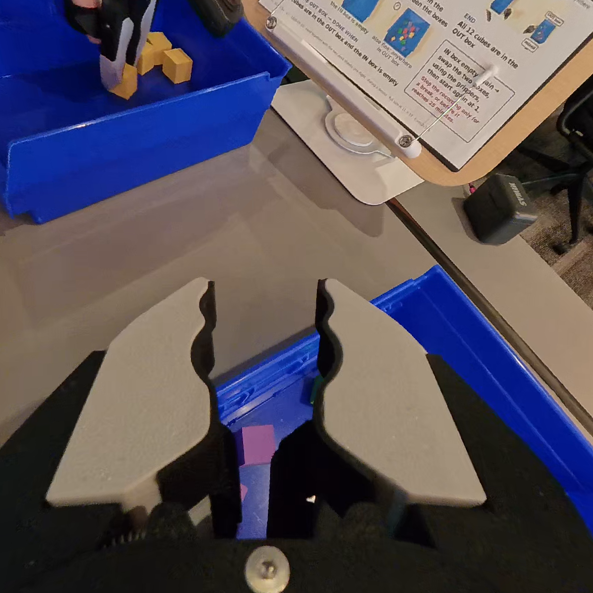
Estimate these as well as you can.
Q: Who's closer to the camera, the spot at pixel (409, 85) or the purple cube near (257, 442)?
A: the purple cube near (257, 442)
Q: Who's closer to the camera, the spot at pixel (120, 361) or the tilted instruction board near (466, 4)?
A: the spot at pixel (120, 361)
Q: Who's closer to the camera, the spot at pixel (161, 235) or the spot at pixel (314, 148)?
A: the spot at pixel (161, 235)
Q: Who's closer to the camera, the spot at pixel (313, 216) or the spot at pixel (393, 312)?
A: the spot at pixel (393, 312)
